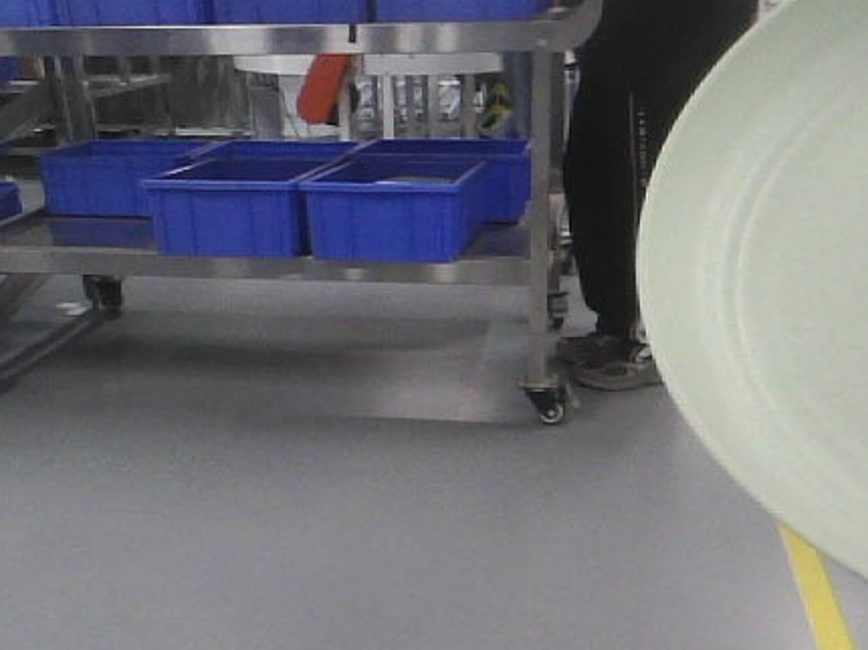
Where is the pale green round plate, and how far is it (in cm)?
(864, 235), 27.0 cm
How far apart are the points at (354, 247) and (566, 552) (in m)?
0.843
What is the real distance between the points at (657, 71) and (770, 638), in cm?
122.5
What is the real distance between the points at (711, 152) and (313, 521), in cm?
171.9
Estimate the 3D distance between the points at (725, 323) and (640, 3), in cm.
204.1
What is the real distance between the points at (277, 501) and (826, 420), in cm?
186.1
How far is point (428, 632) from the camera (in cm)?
161.9
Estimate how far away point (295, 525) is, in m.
1.945
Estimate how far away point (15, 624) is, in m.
1.671
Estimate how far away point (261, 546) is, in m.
1.883
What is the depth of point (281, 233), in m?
2.230
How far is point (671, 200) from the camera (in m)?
0.278
